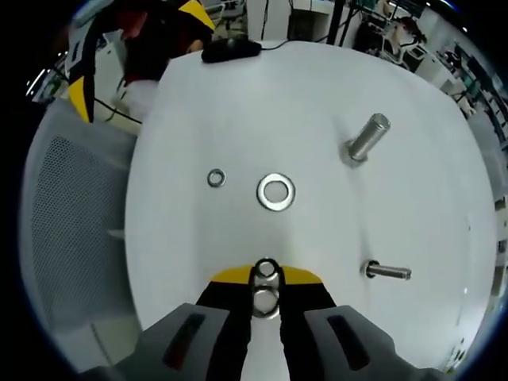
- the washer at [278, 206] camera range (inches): 5.9
